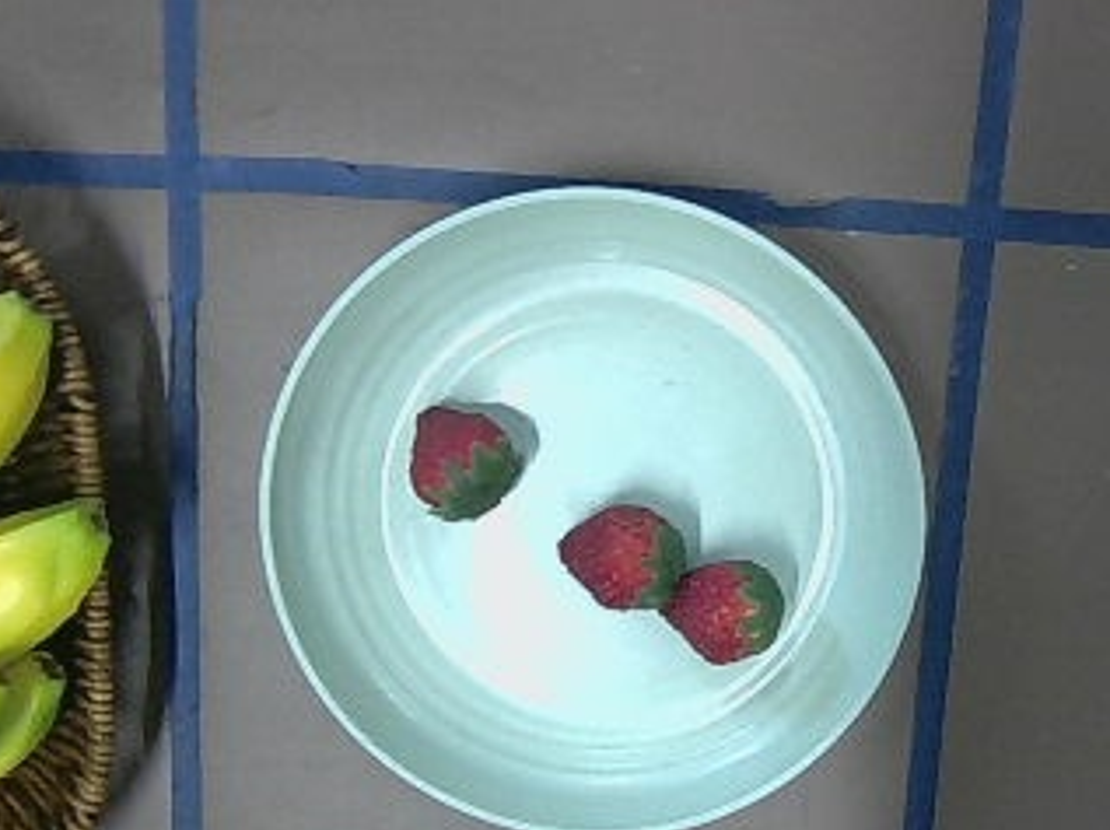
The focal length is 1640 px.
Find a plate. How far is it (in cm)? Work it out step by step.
Location: (369, 667)
Edge pixels: (260, 513), (926, 513)
Size in pixels = 926 - 260 = 666 px
True size: about 19.7 cm
Distance from the camera = focal length * true size / size in pixels = 1640 * 19.7 / 666 = 48.5 cm
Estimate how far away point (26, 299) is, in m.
0.452
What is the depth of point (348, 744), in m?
0.528
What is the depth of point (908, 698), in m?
0.521
